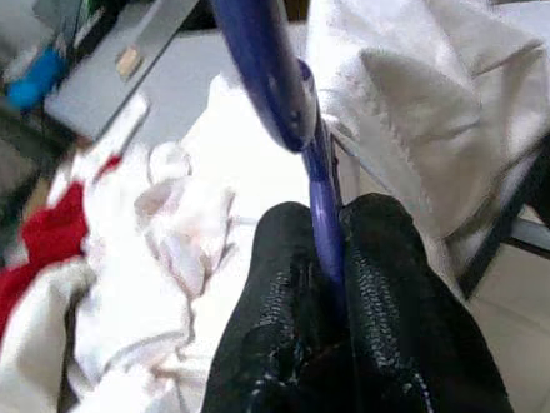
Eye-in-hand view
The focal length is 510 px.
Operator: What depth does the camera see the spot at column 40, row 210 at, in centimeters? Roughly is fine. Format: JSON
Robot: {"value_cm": 59}
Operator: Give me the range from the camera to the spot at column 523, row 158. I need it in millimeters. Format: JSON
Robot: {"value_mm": 265}
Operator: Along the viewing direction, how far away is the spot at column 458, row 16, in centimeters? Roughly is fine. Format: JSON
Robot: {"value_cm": 23}
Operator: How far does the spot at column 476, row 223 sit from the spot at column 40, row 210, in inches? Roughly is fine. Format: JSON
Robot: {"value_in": 20}
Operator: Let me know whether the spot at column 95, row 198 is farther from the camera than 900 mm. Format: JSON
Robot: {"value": false}
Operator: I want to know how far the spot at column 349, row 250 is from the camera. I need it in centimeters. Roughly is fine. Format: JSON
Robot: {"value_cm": 7}
